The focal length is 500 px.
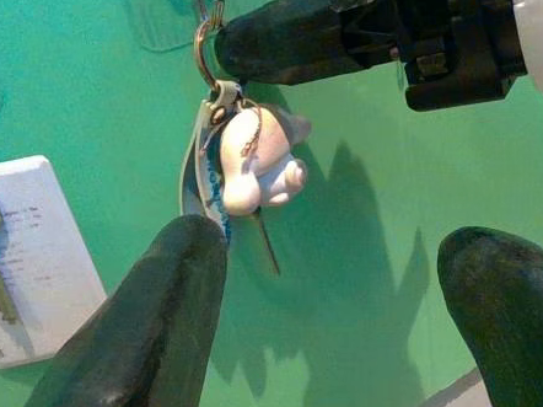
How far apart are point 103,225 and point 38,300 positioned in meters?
0.03

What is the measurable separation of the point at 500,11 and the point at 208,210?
12.5 cm

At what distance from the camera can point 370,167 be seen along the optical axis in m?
0.24

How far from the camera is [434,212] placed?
0.908ft

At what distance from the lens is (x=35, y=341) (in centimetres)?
18.7

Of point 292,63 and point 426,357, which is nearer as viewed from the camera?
point 292,63

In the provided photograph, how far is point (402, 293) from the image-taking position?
29.0 centimetres

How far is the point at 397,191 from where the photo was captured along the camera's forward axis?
257 millimetres

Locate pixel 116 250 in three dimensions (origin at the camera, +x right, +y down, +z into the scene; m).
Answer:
(-0.060, 0.018, 0.198)

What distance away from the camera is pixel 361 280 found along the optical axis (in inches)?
10.60

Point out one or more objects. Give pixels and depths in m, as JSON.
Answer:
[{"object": "white charm", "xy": [256, 158], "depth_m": 0.179}]

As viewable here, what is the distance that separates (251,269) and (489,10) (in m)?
0.15

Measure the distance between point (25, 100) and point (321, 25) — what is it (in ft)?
0.32

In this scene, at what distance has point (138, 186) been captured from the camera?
0.19 m

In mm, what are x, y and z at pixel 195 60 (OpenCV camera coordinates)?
(-27, -52, 184)

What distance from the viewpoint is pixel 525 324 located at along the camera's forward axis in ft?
0.23

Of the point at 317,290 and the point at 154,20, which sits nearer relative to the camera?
the point at 154,20

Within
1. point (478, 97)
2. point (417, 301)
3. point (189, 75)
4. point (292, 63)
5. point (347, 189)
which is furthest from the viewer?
point (417, 301)
